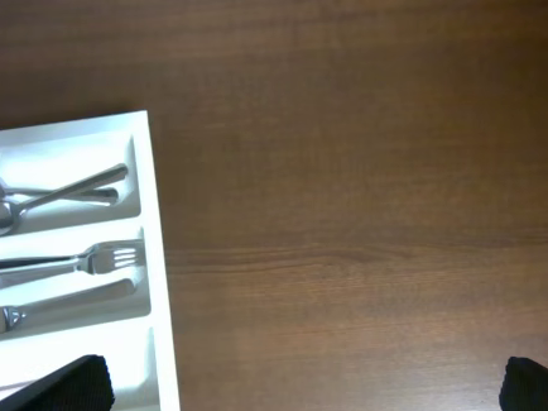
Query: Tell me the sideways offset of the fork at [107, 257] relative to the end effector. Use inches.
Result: Left by 8.5 in.
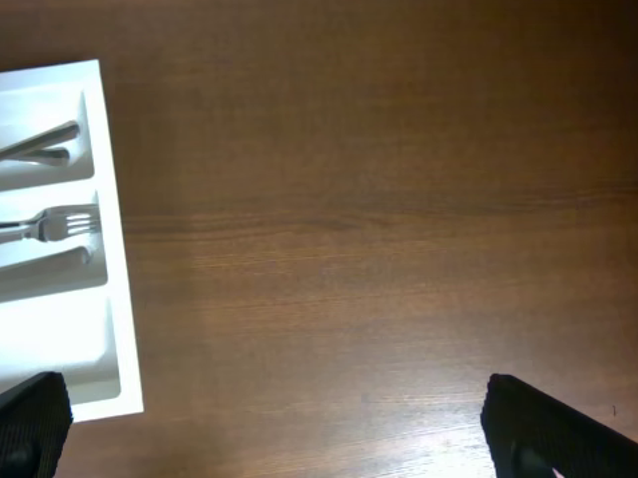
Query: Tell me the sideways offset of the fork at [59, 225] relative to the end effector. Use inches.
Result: Left by 8.6 in.
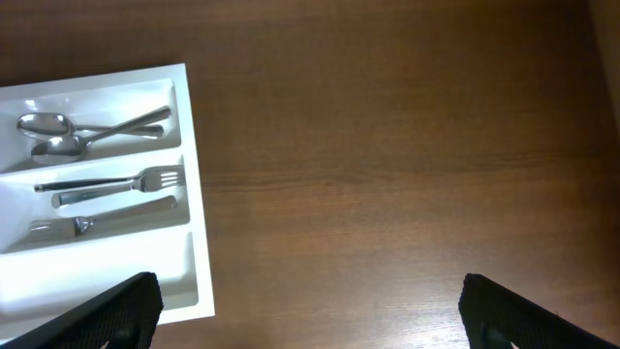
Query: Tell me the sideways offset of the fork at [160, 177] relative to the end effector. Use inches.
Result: Left by 8.3 in.
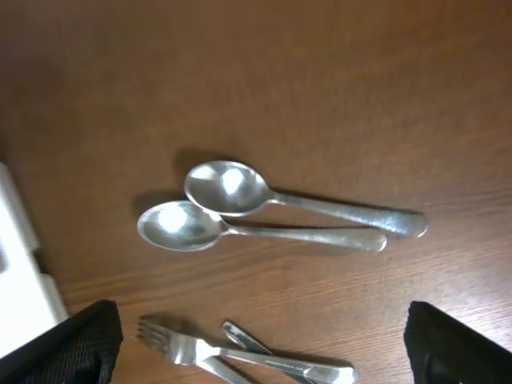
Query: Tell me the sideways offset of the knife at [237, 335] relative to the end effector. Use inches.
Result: Left by 0.8 in.
